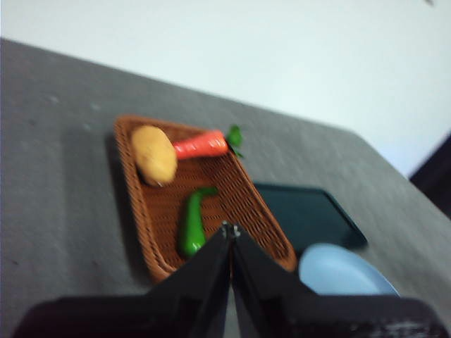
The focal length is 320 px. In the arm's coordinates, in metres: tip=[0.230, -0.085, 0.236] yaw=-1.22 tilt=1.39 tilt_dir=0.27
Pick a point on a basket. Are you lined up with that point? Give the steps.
Basket: pixel (157, 207)
Spot straight below the gripper: below the image
Gap right in the image ≈ -0.016 m
Gap up in the image ≈ 0.239 m
Image right, in the arm's axes = (cos(yaw), sin(yaw)) = (cos(-1.22), sin(-1.22)) = (0.344, -0.939)
Image up, in the arm's axes = (-sin(yaw), cos(yaw)) = (0.939, 0.344)
Move = gap right × image right + gap up × image up = -0.016 × (0.344, -0.939) + 0.239 × (0.939, 0.344) = (0.219, 0.097) m
Goal = tip + move = (0.230, -0.085) + (0.219, 0.097) = (0.449, 0.012) m
Distance to move = √(0.219² + 0.097²) = 0.240 m
Lined up (within 0.02 m)? 0.240 ≥ 0.02, so no
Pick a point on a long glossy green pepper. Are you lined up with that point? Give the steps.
Long glossy green pepper: pixel (192, 237)
Spot straight below the gripper: below the image
Gap right in the image ≈ 0.031 m
Gap up in the image ≈ 0.179 m
Image right, in the arm's axes = (cos(yaw), sin(yaw)) = (cos(-1.22), sin(-1.22)) = (0.344, -0.939)
Image up, in the arm's axes = (-sin(yaw), cos(yaw)) = (0.939, 0.344)
Move = gap right × image right + gap up × image up = 0.031 × (0.344, -0.939) + 0.179 × (0.939, 0.344) = (0.179, 0.032) m
Goal = tip + move = (0.230, -0.085) + (0.179, 0.032) = (0.409, -0.053) m
Distance to move = √(0.179² + 0.032²) = 0.182 m
Lined up (within 0.02 m)? 0.182 ≥ 0.02, so no
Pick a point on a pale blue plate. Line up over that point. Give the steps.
Pale blue plate: pixel (331, 270)
Spot straight below the gripper: below the image
Gap right in the image ≈ 0.276 m
Gap up in the image ≈ 0.250 m
Image right, in the arm's axes = (cos(yaw), sin(yaw)) = (cos(-1.22), sin(-1.22)) = (0.344, -0.939)
Image up, in the arm's axes = (-sin(yaw), cos(yaw)) = (0.939, 0.344)
Move = gap right × image right + gap up × image up = 0.276 × (0.344, -0.939) + 0.250 × (0.939, 0.344) = (0.330, -0.173) m
Goal = tip + move = (0.230, -0.085) + (0.330, -0.173) = (0.560, -0.258) m
Distance to move = √(0.330² + (-0.173)²) = 0.373 m
Lined up before the move (within 0.02 m)? 0.373 ≥ 0.02, so no
